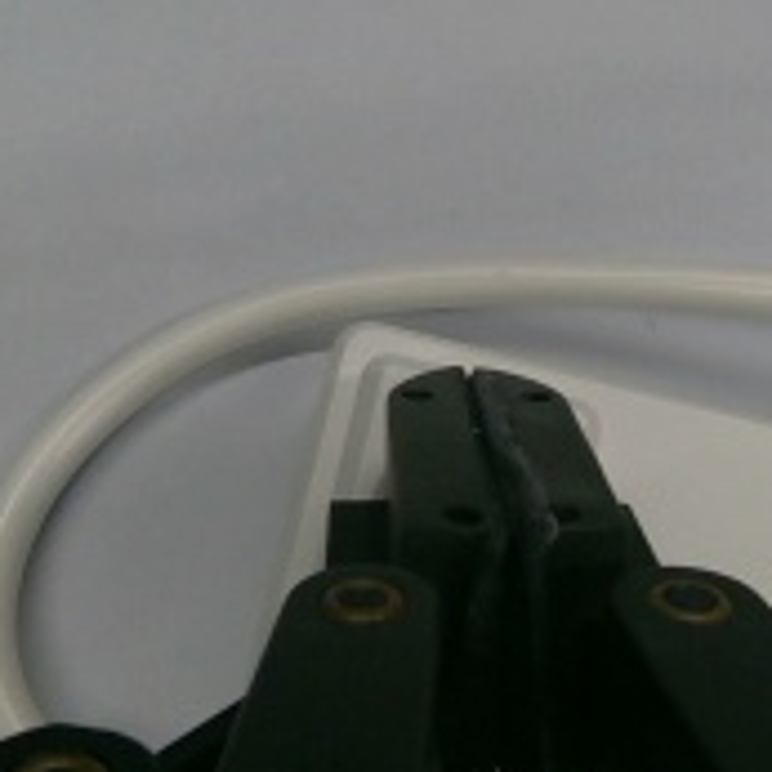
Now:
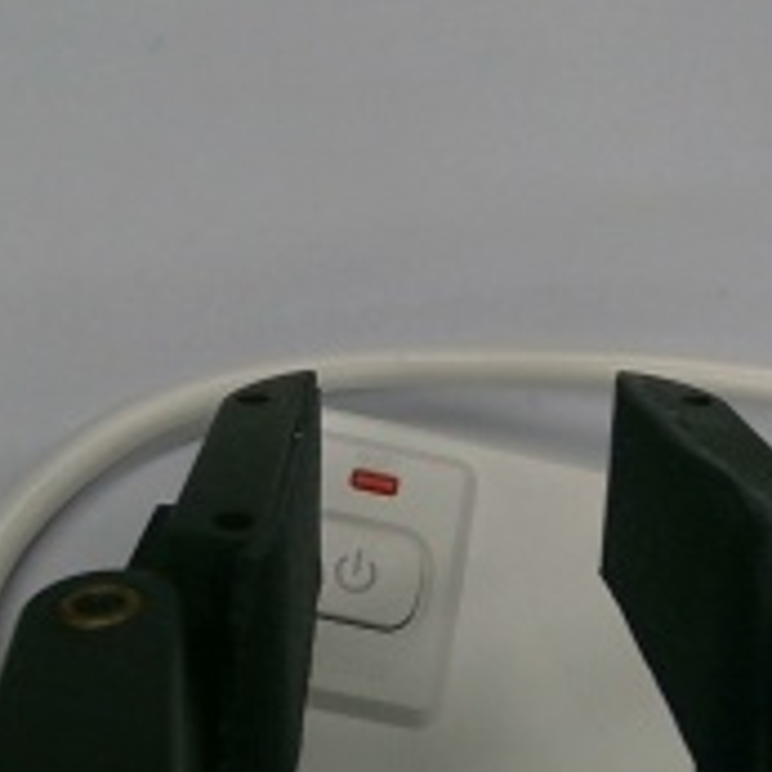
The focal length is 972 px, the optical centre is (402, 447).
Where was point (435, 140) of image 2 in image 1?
[538, 8]
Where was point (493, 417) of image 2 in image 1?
[602, 343]
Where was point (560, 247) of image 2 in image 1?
[684, 140]
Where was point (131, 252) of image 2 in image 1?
[182, 138]
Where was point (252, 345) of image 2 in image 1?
[322, 252]
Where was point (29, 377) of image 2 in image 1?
[65, 285]
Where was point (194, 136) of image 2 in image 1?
out of view
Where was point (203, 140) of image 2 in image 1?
[265, 4]
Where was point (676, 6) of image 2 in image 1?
out of view
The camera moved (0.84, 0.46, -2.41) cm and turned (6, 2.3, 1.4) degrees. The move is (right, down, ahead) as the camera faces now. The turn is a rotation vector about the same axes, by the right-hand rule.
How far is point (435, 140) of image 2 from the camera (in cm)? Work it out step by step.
In image 1: (538, 8)
Lens distortion: small
Without the rotation = (538, 8) rotated by (-6, -2.3, -1.4) degrees = (485, 125)
Parallax in x = 485 - 435 = 50 px
Pixels from centre = 485 - 402 = 83 px
Depth = (focal length * move right - pixels from centre * move ahead) / parallax = (972 * 0.84 - 83 * (-2.41)) / 50 = (816.48 - (-200.03)) / 50 = 1016.51 / 50 = 20.3 cm
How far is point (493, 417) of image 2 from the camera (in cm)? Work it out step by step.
In image 1: (602, 343)
Lens distortion: small
Without the rotation = (602, 343) rotated by (-6, -2.3, -1.4) degrees = (559, 441)
Parallax in x = 559 - 493 = 66 px
Pixels from centre = 559 - 402 = 157 px
Depth = (focal length * move right - pixels from centre * move ahead) / parallax = (972 * 0.84 - 157 * (-2.41)) / 66 = (816.48 - (-378.37)) / 66 = 1194.85 / 66 = 18.1 cm
